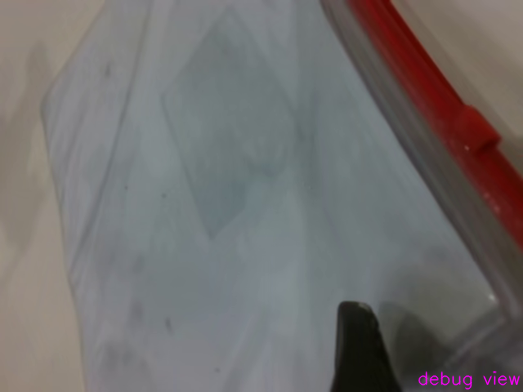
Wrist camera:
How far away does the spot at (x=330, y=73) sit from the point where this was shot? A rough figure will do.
18 centimetres
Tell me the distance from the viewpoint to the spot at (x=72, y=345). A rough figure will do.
28 centimetres
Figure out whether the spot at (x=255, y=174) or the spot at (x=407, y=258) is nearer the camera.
The spot at (x=407, y=258)
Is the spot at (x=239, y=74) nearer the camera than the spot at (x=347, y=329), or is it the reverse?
The spot at (x=347, y=329)
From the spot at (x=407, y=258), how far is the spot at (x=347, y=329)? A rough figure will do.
5 centimetres
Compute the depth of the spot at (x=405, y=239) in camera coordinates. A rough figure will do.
15 centimetres
